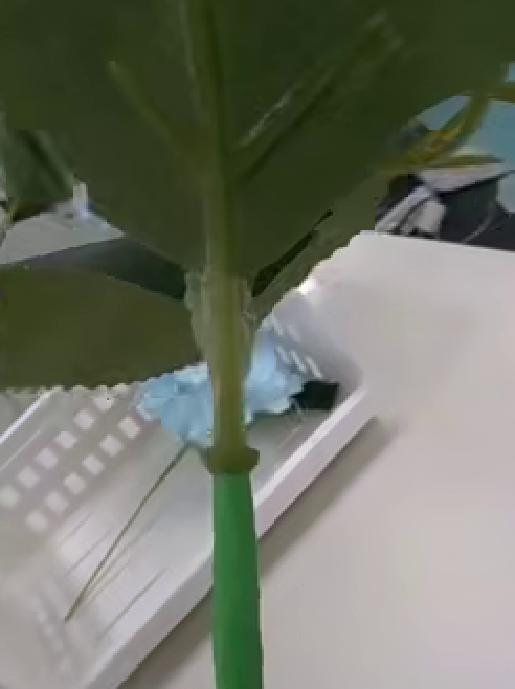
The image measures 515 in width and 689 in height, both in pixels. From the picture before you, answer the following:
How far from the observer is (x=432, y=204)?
2446mm

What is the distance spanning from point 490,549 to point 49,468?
44.2 centimetres

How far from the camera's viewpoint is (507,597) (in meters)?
0.45

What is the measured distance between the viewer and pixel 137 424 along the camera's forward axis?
2.623ft

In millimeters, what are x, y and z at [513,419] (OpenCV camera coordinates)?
(170, 51, 550)

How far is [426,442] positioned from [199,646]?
8.40 inches

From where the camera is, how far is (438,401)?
60.7cm

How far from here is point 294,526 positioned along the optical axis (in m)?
0.60

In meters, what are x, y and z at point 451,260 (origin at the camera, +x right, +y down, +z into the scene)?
(0.170, -0.073, 0.736)

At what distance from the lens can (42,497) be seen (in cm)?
77.1

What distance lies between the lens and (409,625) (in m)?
0.47

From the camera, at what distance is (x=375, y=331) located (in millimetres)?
725

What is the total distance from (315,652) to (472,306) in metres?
0.31

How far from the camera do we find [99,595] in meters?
0.66

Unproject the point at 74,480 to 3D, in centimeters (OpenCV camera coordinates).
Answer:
(-17.7, 13.2, 78.2)
